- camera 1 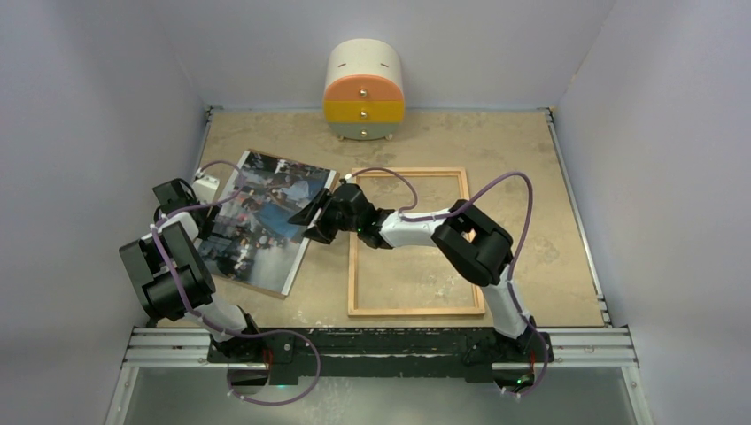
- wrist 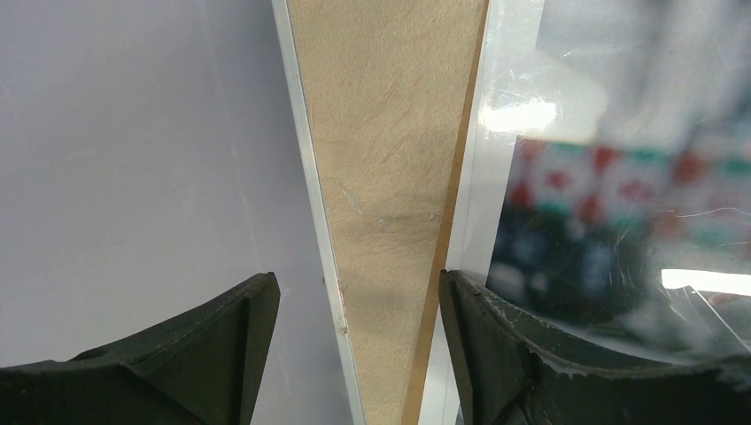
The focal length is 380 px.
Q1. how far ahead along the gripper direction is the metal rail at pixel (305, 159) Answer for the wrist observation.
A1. 7.2 centimeters

